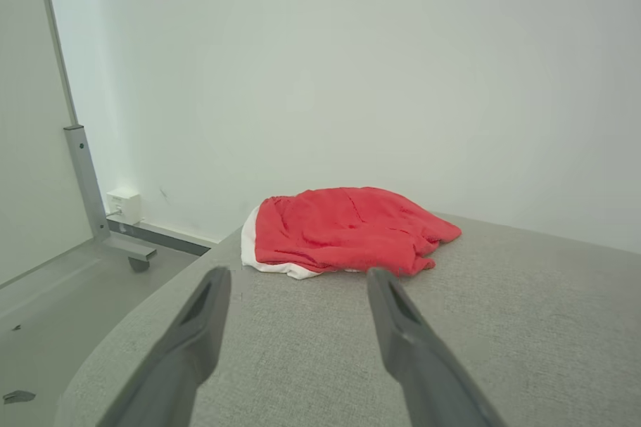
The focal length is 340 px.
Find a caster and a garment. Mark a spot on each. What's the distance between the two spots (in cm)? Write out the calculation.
Caster: pixel (135, 253), depth ≈ 95.0 cm
Garment: pixel (343, 228), depth ≈ 40.8 cm
Offset across the image ≈ 48.9 cm
Depth offset = 95.0 - 40.8 = 54.2 cm
Straight-line distance = √(offset across the image² + depth offset²) = √(48.9² + 54.2²) = 73.0 cm
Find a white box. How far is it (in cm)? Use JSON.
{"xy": [123, 205], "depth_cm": 103.9}
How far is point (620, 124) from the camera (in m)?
0.53
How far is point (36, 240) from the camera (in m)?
0.83
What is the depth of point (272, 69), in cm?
72.8
